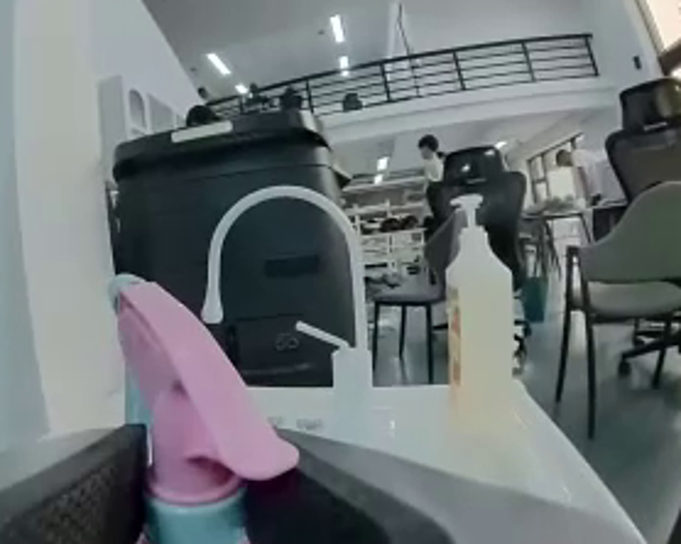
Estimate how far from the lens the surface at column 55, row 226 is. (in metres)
~0.502 m.

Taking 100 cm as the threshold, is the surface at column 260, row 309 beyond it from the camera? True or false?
False.

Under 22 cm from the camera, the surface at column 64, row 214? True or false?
False.

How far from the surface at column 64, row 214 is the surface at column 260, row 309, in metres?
~0.441 m.

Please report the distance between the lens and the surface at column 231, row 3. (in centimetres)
~471.1 cm.

